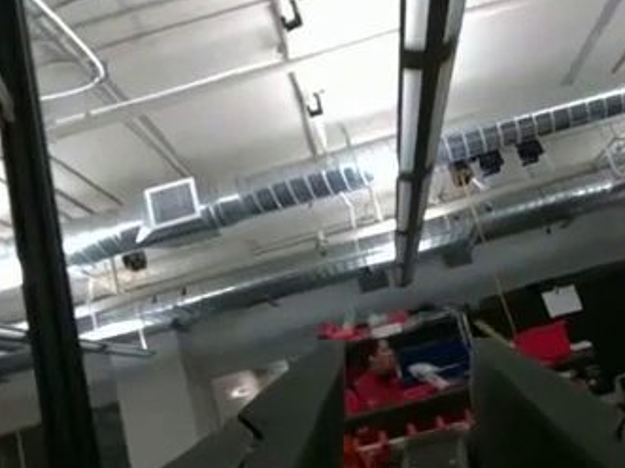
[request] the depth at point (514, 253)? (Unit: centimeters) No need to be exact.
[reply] Estimated at 507 centimeters.
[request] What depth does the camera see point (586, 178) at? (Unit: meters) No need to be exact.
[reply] The camera is 4.74 meters from point (586, 178).
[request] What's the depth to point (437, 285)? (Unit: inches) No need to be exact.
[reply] Its depth is about 199 inches.
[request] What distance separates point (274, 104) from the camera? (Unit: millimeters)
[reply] 3618 millimeters or so.
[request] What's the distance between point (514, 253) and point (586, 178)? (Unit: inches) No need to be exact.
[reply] approx 33 inches
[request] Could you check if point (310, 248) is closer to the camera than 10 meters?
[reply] Yes
